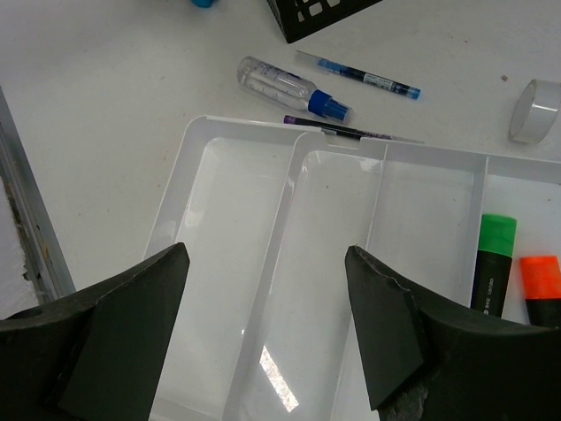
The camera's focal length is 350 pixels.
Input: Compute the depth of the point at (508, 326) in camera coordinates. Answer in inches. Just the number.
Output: 2.7
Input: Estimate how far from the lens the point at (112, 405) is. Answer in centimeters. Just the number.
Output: 8.5
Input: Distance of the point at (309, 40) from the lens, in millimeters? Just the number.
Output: 397
